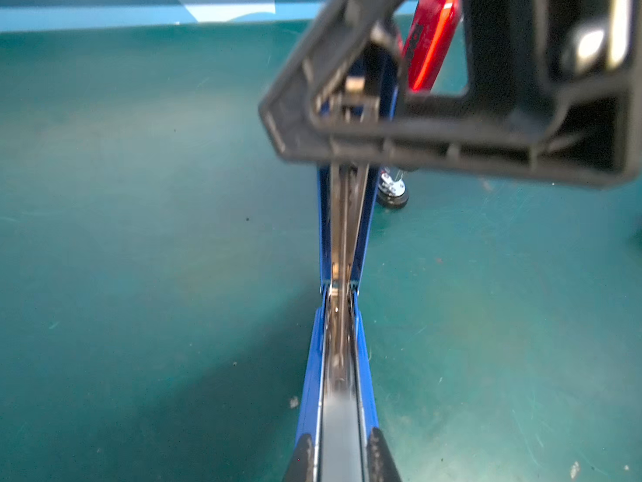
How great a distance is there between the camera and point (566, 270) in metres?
0.270

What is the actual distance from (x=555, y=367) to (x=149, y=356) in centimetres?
28.4

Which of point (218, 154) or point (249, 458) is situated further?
point (218, 154)

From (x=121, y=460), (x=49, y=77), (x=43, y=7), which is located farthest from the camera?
(x=43, y=7)

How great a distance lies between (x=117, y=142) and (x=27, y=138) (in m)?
0.061

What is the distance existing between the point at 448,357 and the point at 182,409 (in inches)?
6.79

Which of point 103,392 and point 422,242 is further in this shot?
point 422,242

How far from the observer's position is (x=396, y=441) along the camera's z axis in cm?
16.5

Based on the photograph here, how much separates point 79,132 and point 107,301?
15.8cm

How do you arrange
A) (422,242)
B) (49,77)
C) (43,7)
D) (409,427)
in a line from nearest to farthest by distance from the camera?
(409,427) < (422,242) < (49,77) < (43,7)

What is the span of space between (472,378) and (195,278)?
204 mm

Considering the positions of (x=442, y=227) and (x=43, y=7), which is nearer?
(x=442, y=227)

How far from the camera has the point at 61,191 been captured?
22.9cm

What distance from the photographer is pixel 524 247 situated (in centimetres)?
27.7

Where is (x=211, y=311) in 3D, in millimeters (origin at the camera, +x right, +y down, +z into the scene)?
(-71, 44, 193)

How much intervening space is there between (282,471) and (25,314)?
0.170 meters

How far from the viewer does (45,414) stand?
15.0cm

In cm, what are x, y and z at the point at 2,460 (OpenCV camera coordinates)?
(-14.9, 9.6, 13.7)

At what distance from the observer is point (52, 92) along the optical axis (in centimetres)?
28.8

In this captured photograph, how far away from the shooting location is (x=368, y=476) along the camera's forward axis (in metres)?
0.064

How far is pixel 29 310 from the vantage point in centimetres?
17.8

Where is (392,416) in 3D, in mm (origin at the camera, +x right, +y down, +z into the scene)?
(45, 102, 172)

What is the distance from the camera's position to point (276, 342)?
188 millimetres
